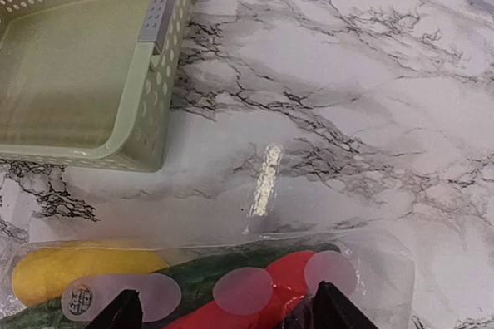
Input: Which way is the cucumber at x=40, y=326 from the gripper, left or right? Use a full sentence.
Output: The lateral correction needed for the cucumber at x=40, y=326 is to the left.
